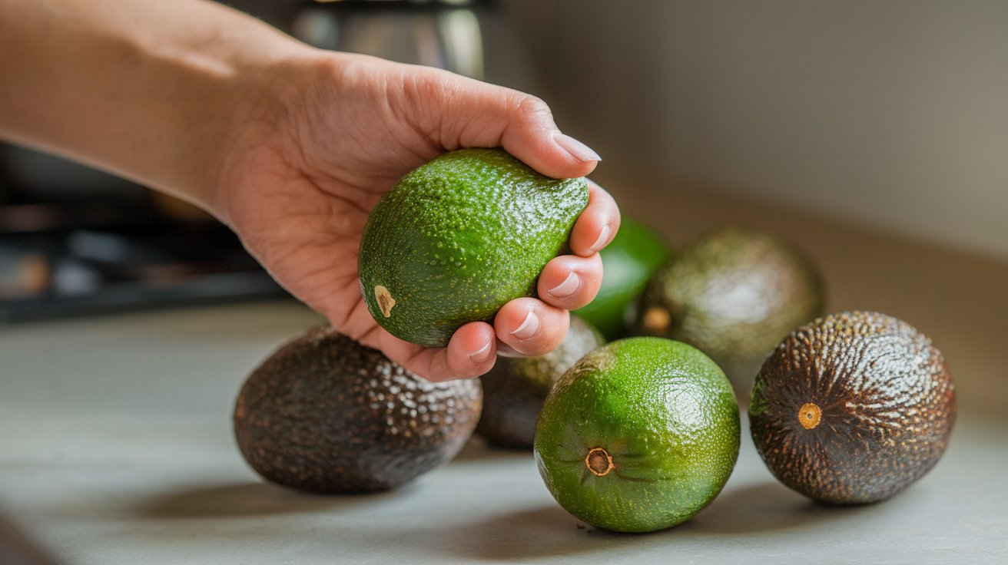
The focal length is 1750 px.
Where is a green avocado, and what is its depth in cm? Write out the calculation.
Position in the image: (462, 242)
Endpoints: (366, 300), (584, 180)
Size in pixels = √((584 − 366)² + (300 − 180)²) = 249 px
Real size ≈ 8.8 cm
Depth = focal length × real size ÷ size in pixels = 1750 × 8.8 ÷ 249 = 61.8 cm
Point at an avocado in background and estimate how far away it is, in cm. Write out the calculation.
Position in the image: (349, 416)
Endpoints: (234, 412), (474, 424)
Size in pixels = √((474 − 234)² + (424 − 412)²) = 240 px
Real size ≈ 9.4 cm
Depth = focal length × real size ÷ size in pixels = 1750 × 9.4 ÷ 240 = 68.5 cm
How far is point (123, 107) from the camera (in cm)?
78.6
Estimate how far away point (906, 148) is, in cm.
91.1
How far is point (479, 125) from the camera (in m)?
0.650
